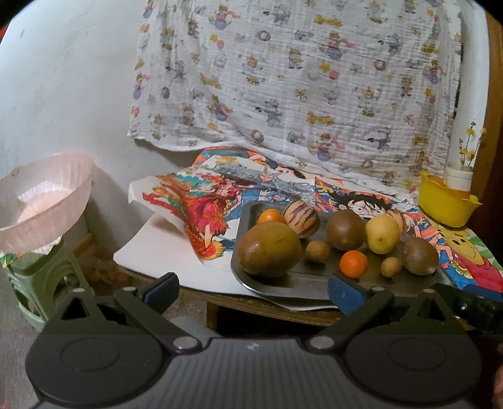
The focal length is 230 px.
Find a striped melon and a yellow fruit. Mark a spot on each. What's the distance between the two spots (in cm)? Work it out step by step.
Striped melon: pixel (301, 216), depth ~ 28.6 cm
Yellow fruit: pixel (383, 230), depth ~ 27.8 cm
Difference across the image ~ 11.6 cm
Depth difference = 28.6 - 27.8 = 0.8 cm
Distance = sqrt(difference across the image**2 + depth difference**2) = sqrt(11.6**2 + 0.8**2) = 11.6 cm
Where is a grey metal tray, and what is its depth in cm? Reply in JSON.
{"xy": [306, 280], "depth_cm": 23.3}
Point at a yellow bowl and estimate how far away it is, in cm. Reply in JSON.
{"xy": [442, 203], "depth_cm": 43.8}
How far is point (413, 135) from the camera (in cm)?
50.6
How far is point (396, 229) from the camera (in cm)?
27.9
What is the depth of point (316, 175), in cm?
59.1
